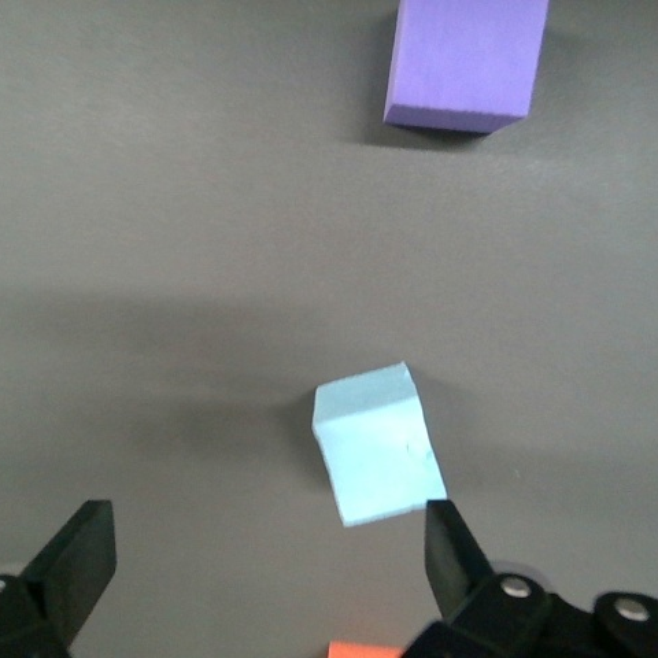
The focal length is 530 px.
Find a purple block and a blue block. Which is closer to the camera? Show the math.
Purple block: pixel (465, 62), depth ≈ 23.6 cm
Blue block: pixel (379, 443), depth ≈ 26.7 cm
Compare the depths: 23.6 < 26.7
Answer: purple block
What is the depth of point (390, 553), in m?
0.36
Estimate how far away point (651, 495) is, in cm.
33.2
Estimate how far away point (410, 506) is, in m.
0.27
